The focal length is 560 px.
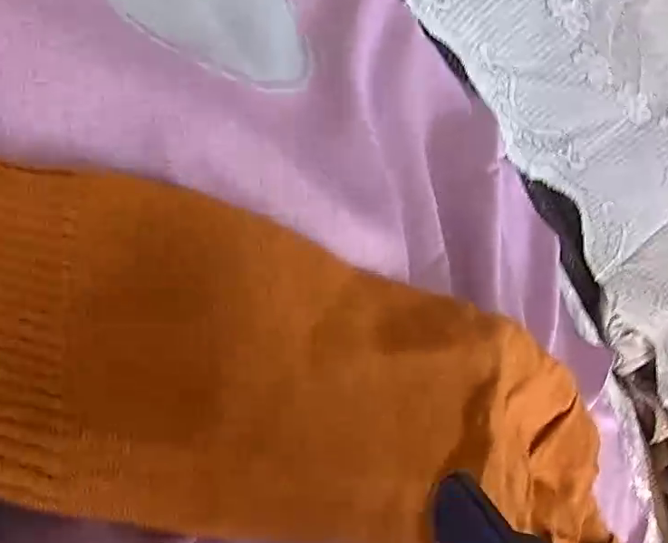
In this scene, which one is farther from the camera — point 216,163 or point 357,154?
point 357,154

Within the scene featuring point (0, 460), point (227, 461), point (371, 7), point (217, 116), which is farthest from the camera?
point (371, 7)

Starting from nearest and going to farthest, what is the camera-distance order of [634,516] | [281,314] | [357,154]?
[281,314] → [357,154] → [634,516]

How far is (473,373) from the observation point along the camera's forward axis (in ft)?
0.721

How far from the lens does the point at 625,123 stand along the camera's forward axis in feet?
1.779

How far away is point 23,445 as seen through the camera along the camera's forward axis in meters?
0.086

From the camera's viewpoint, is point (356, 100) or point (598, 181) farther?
point (598, 181)

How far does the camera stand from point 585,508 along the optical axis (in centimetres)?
34.7

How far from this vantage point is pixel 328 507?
14.4cm

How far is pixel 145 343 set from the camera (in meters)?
0.117

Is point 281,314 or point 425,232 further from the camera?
point 425,232

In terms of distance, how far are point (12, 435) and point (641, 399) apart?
2.612 ft

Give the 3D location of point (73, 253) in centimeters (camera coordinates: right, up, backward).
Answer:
(-5.6, 0.5, -11.1)

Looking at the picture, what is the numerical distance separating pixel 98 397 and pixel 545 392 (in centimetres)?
26.5

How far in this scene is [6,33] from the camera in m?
0.119

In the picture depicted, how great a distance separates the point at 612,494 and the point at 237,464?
1.642ft

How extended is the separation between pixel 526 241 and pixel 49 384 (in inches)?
17.26

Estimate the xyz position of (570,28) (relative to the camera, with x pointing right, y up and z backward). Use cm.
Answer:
(25.3, 24.6, -49.8)

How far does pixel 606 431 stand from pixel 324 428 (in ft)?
1.508

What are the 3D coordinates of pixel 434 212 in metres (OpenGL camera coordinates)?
(0.058, 0.034, -0.317)

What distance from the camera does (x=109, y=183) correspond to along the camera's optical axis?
128 millimetres

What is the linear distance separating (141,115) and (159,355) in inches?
2.85

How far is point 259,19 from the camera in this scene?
25.5 centimetres
